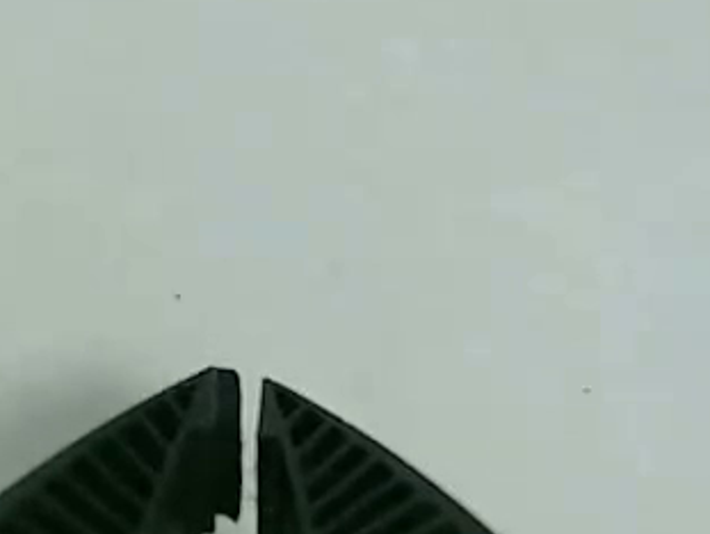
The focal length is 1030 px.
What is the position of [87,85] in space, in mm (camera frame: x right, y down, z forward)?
(-38, -26, 145)

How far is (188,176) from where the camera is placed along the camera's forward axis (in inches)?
5.74

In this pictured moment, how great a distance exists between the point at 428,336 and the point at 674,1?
68 mm

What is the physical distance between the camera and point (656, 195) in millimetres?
160

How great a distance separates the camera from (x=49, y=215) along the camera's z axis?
141mm

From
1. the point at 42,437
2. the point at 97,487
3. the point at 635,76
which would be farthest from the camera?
the point at 635,76

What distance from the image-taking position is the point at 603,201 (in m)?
0.16

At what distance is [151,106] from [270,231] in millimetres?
25

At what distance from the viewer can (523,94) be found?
0.521 feet

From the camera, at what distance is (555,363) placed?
0.15 m

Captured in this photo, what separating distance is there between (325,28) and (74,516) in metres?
0.08

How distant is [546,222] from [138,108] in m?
0.06

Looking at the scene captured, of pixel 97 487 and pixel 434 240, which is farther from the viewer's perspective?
pixel 434 240

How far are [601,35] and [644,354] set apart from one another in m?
0.05

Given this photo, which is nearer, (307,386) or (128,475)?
(128,475)

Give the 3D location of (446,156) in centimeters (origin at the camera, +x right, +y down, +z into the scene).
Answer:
(1.4, -1.7, 15.4)

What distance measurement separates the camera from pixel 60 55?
14.5 centimetres

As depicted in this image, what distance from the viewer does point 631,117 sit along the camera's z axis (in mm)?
162

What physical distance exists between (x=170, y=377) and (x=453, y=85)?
61 mm

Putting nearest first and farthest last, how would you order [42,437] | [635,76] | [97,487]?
[97,487]
[42,437]
[635,76]

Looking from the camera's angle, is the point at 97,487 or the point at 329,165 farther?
the point at 329,165

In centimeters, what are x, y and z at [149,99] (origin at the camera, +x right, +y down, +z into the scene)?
(-3.0, -2.4, 14.6)

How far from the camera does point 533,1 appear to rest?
6.36 inches
